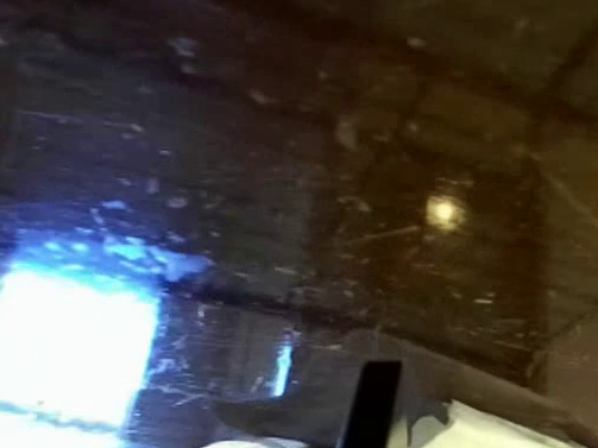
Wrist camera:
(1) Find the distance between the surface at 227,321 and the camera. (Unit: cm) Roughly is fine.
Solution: 33 centimetres
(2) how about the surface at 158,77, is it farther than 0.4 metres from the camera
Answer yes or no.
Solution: no
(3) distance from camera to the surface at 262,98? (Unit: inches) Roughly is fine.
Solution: 8 inches
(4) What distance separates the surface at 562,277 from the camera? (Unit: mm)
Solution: 265 millimetres
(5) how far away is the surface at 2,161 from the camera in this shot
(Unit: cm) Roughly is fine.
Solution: 26 centimetres
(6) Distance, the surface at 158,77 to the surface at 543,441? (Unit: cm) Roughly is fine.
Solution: 25 centimetres
